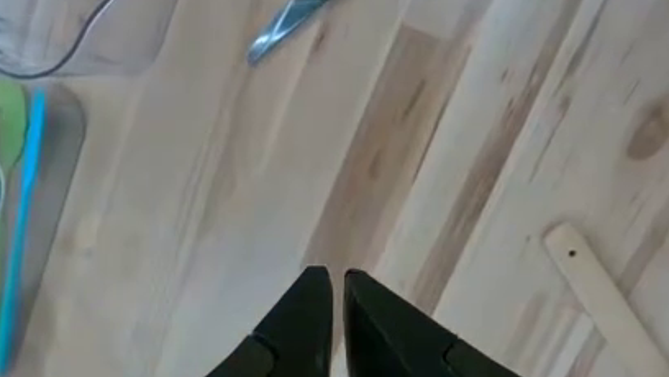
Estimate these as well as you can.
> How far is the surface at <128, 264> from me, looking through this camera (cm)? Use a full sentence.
From the viewpoint of this photo, the surface at <128, 264> is 35.1 centimeters away.
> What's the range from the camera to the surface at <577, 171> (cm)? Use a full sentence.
Judging by eye, the surface at <577, 171> is 32.3 centimeters from the camera.
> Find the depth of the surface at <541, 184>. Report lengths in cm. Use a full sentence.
Judging by eye, the surface at <541, 184> is 32.5 centimeters from the camera.
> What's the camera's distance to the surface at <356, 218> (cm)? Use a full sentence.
The camera's distance to the surface at <356, 218> comes out to 33.6 centimeters.
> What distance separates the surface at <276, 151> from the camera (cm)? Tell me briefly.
The depth of the surface at <276, 151> is 33.5 centimeters.
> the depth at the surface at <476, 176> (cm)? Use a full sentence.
Along the camera's viewing axis, the surface at <476, 176> is 32.7 centimeters out.
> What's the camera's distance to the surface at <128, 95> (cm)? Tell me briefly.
The surface at <128, 95> sits 33.7 centimeters from the camera.
